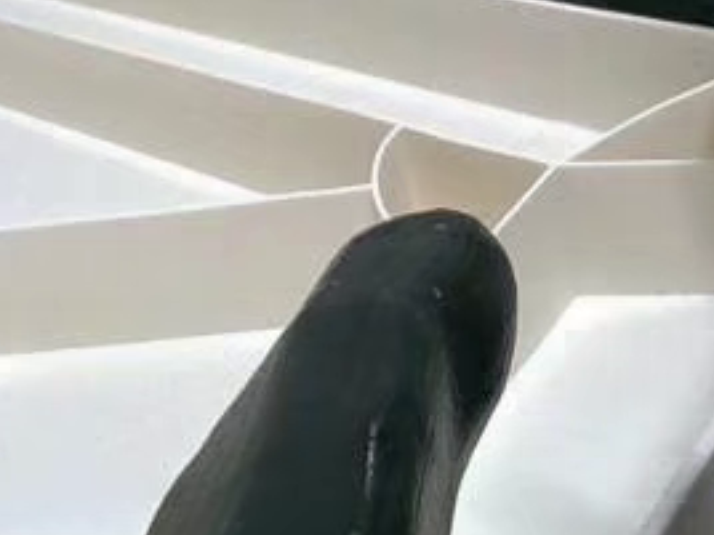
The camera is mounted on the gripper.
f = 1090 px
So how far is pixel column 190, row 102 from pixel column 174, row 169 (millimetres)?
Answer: 18 mm
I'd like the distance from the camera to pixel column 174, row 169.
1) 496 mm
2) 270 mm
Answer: 2)
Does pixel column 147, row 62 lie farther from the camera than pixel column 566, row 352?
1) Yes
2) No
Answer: 1)
